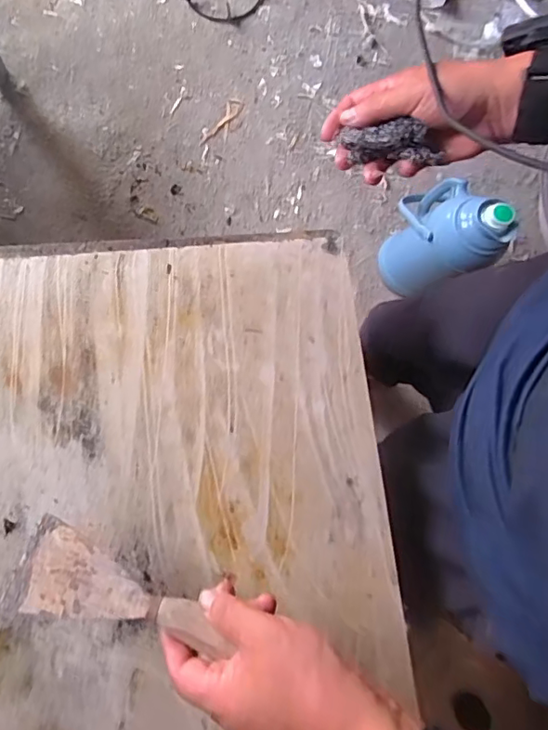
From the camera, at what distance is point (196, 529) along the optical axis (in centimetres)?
54.9

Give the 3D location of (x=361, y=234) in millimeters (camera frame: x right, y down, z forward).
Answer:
(208, -335, 1293)

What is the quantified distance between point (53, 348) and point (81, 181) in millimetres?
811

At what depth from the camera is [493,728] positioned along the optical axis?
0.955 metres

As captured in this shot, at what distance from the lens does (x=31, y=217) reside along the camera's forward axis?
113.9cm

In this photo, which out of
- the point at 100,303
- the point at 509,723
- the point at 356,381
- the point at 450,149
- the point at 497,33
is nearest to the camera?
the point at 450,149

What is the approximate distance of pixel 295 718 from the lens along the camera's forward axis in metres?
0.387

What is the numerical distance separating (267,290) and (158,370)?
0.143 meters

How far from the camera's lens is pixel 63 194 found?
3.796 ft

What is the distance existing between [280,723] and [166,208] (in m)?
1.053

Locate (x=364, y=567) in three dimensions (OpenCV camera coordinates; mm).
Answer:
(77, 177, 575)

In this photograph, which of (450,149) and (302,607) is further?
(302,607)

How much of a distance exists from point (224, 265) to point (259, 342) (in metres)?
0.091

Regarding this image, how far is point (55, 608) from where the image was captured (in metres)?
0.436

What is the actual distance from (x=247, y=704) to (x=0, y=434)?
313 mm

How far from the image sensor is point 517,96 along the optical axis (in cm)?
38.1

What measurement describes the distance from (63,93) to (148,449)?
1074mm

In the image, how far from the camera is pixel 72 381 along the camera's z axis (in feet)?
1.733

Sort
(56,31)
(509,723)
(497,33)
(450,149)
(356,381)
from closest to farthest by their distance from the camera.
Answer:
(450,149) → (356,381) → (509,723) → (56,31) → (497,33)

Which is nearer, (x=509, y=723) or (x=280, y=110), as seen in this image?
(x=509, y=723)

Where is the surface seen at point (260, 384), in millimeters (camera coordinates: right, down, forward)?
(-19, 11, 566)

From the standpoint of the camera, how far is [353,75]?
1283 millimetres

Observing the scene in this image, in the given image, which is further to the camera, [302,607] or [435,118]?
[302,607]
